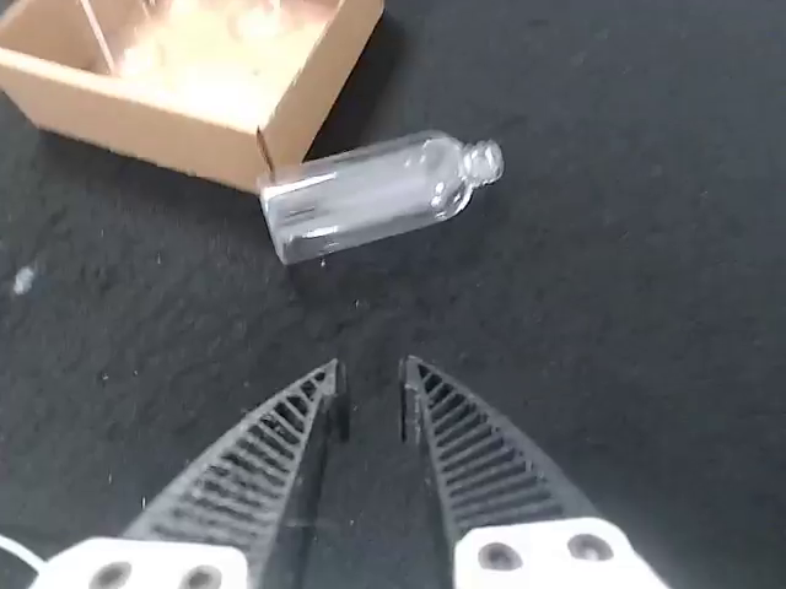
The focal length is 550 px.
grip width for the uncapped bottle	4.3 cm.
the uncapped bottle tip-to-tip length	11.6 cm.
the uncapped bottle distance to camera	24.7 cm.
